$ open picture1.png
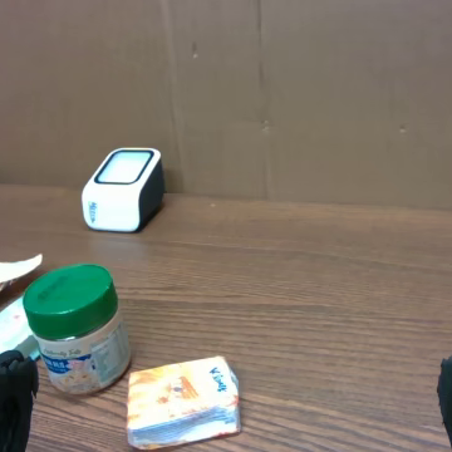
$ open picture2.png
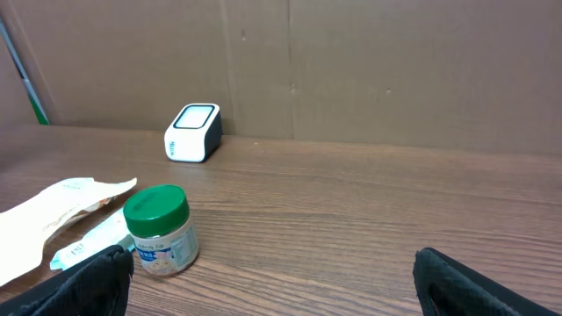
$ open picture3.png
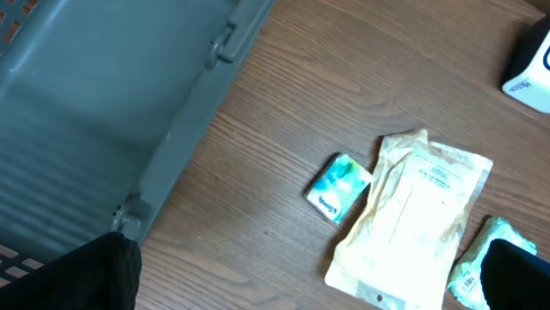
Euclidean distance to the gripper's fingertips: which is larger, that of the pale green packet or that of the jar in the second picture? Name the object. The pale green packet.
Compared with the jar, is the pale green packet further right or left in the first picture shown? Left.
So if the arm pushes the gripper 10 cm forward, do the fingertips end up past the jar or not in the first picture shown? No.
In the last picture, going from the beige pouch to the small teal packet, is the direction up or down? Up.
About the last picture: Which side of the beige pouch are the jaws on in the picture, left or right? Left.
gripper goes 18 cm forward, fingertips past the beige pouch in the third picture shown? No.
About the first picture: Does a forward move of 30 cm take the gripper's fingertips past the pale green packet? Yes.
